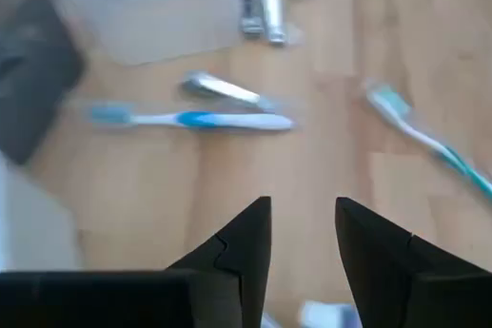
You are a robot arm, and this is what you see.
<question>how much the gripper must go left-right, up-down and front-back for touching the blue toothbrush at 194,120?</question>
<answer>7.4 centimetres left; 0.3 centimetres up; 13.7 centimetres forward</answer>
